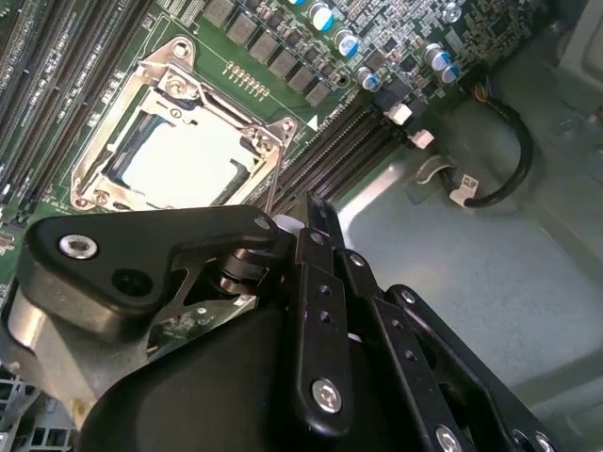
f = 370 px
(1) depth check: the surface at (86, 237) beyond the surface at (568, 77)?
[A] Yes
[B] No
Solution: [B] No
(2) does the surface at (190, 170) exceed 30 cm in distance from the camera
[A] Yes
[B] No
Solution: [B] No
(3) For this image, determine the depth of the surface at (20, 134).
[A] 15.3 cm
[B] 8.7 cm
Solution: [A] 15.3 cm
